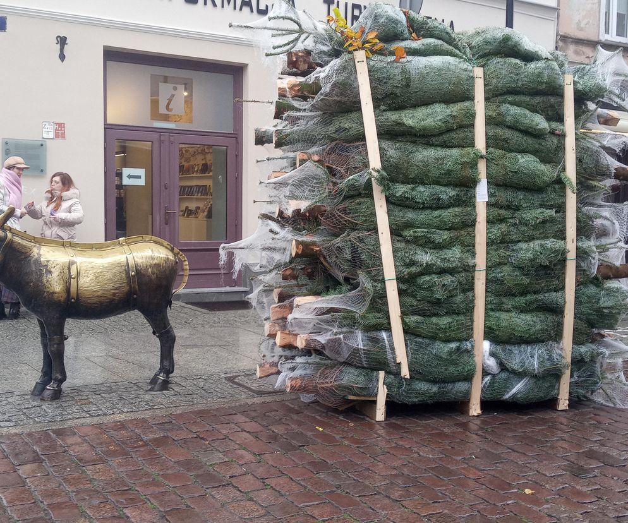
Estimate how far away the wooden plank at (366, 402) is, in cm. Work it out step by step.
Edges: (379, 371), (379, 421)
Physical span ~ 34.6 cm
Span in pixels = 421 - 371 = 50 px
Focal length ~ 750 px
Depth = focal length * physical span / span in pixels = 750 * 34.6 / 50 = 519.0 cm
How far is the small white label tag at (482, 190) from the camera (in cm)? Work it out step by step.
Edges: (481, 178), (481, 202)
Physical span ~ 16.4 cm
Span in pixels = 202 - 178 = 24 px
Depth = focal length * physical span / span in pixels = 750 * 16.4 / 24 = 512.5 cm
